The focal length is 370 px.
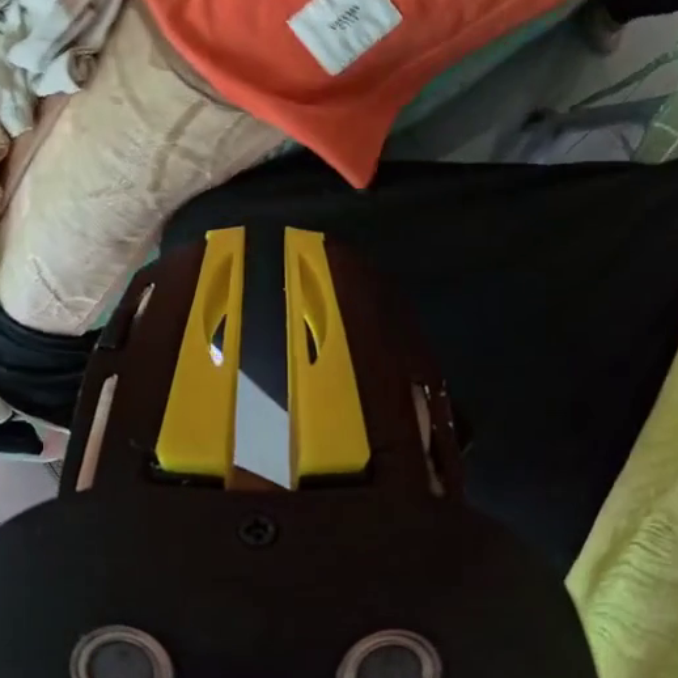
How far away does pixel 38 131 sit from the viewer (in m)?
0.315

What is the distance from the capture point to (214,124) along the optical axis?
279 mm

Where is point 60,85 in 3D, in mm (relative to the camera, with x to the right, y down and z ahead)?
(-312, -276, 267)

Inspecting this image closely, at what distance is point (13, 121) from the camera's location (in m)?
0.306

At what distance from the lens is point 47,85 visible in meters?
0.269

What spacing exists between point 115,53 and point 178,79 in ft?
0.327

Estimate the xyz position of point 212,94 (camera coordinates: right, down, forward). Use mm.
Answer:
(-102, -205, 252)

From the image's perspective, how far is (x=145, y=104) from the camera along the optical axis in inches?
10.10

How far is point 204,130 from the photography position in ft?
0.927

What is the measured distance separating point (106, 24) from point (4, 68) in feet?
0.668

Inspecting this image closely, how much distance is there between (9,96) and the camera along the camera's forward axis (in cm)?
28.3

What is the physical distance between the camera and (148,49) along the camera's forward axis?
238 millimetres

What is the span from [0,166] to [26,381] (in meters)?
0.445

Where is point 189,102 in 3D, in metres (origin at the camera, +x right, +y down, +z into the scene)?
(-0.127, -0.204, 0.257)

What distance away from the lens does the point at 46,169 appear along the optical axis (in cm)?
31.6
